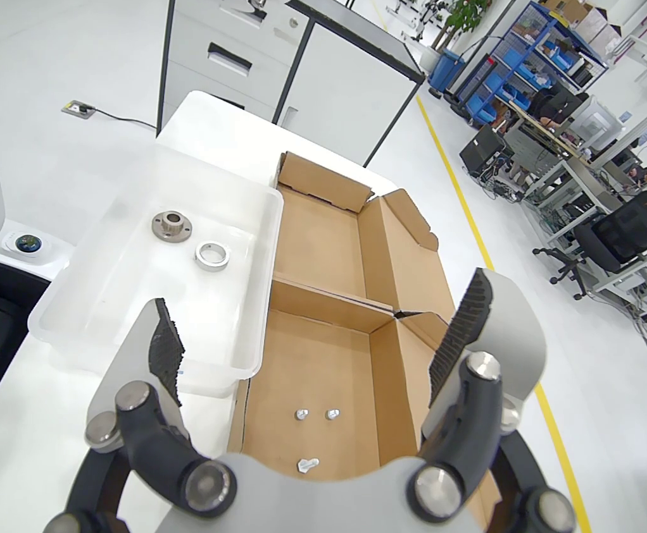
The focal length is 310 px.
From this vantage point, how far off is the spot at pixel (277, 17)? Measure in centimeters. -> Looks like 85.0 cm.
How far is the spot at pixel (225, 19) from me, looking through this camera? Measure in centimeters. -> Roughly 86.0 cm from the viewpoint.
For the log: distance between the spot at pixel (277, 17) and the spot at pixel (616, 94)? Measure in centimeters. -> Roughly 683.4 cm.
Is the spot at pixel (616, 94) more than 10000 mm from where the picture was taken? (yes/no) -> no
